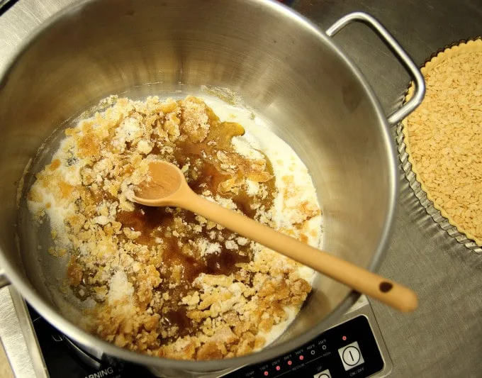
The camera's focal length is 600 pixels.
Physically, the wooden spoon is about 0.26 metres in length.
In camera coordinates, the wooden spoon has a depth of 0.53 metres.
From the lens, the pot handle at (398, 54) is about 0.54 metres away.
